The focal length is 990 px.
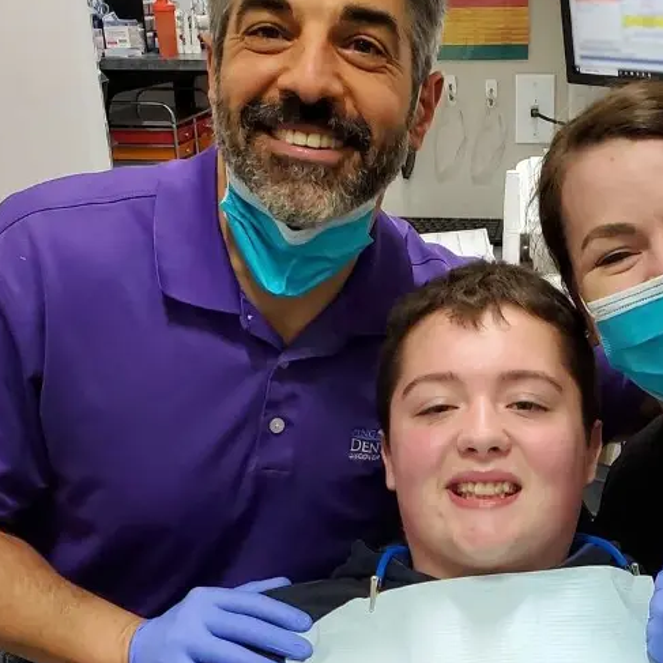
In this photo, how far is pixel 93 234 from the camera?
1346mm

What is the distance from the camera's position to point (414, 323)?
4.30ft

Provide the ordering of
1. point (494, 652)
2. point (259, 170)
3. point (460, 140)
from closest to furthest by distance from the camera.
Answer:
point (494, 652)
point (259, 170)
point (460, 140)

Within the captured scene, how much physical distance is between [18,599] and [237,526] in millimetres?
289

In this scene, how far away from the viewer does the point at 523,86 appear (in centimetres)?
305

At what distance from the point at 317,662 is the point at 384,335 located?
1.56 feet

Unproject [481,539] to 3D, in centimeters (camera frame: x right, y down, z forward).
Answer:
(17, 24, 114)

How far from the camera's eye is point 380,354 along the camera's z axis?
1.38m

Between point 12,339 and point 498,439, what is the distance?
0.63 meters

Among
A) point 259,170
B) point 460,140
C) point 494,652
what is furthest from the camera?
point 460,140

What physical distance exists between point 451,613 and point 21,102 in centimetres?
206

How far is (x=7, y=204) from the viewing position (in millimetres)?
1384

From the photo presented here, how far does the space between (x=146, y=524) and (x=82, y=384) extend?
0.67ft

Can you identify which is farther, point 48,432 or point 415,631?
point 48,432

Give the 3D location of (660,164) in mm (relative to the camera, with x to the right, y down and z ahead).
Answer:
(385, -196, 1150)

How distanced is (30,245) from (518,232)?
1333 mm

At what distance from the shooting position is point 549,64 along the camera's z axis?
3.02 metres

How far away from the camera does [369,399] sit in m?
1.38

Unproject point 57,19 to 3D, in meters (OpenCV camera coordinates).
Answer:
(-0.71, -0.81, 2.67)

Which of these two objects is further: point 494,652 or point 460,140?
point 460,140

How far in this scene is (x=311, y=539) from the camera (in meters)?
1.37

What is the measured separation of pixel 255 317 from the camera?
1.34 m

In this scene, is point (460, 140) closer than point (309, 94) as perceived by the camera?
No
